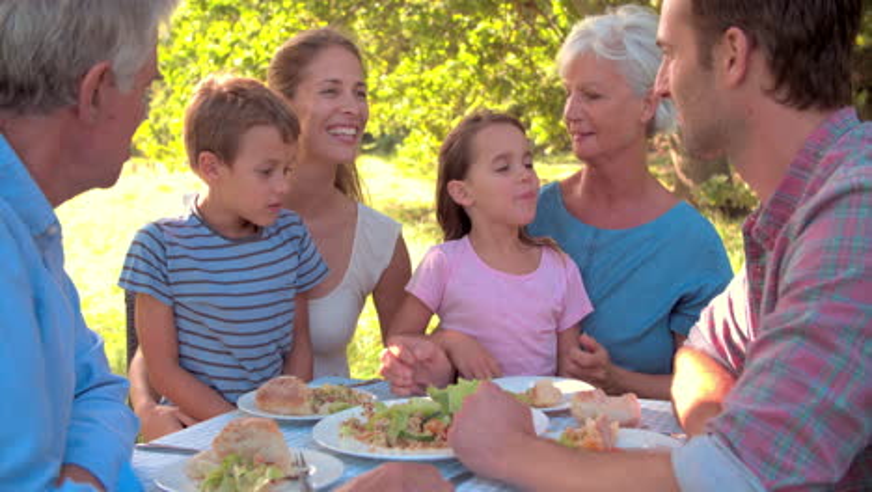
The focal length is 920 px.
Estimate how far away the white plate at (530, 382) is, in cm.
265.6
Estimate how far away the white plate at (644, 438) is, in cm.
214.6
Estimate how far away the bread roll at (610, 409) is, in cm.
230.1
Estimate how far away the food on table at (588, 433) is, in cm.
205.7
